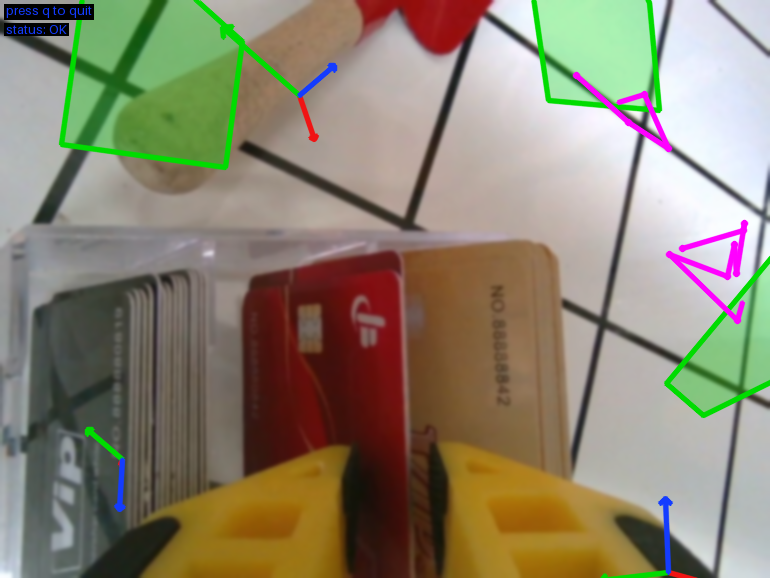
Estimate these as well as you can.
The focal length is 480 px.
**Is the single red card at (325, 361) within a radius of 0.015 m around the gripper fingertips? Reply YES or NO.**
NO

